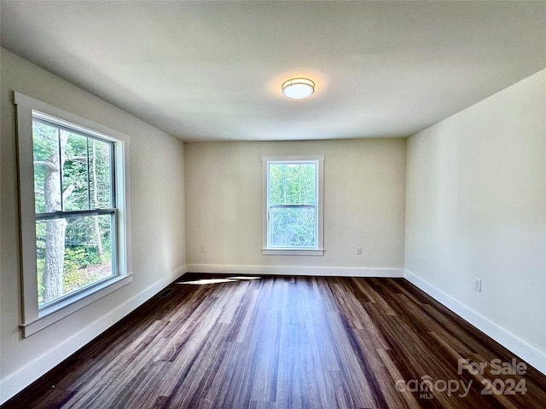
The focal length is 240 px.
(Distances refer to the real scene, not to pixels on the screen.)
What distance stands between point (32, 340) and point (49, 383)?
33 centimetres

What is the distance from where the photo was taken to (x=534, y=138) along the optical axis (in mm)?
1893

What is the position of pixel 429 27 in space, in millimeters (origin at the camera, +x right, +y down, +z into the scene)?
(903, -1021, 1360)

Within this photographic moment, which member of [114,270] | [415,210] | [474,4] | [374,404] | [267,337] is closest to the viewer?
[474,4]

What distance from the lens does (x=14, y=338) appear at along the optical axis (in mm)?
1613

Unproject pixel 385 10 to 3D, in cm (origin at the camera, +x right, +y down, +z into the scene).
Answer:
(59, -102, 124)

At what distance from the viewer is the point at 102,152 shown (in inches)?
99.0

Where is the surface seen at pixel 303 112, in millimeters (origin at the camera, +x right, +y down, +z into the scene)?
(348, -1055, 2713)

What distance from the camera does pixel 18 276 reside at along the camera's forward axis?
1.64 metres

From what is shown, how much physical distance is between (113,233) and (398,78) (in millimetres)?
3229

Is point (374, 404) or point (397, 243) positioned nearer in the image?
point (374, 404)

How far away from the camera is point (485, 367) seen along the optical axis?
1.87m

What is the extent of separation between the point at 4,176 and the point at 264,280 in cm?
317

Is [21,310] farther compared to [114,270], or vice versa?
[114,270]

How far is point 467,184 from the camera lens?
2.61 metres

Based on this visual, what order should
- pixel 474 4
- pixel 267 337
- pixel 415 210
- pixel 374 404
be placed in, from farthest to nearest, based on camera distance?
pixel 415 210 → pixel 267 337 → pixel 374 404 → pixel 474 4

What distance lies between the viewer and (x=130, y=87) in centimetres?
211

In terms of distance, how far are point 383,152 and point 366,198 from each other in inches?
32.2

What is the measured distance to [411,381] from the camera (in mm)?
1722

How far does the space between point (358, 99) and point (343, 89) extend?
30 centimetres

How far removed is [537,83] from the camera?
6.07ft

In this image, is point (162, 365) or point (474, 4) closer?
point (474, 4)

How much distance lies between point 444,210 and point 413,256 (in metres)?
1.07
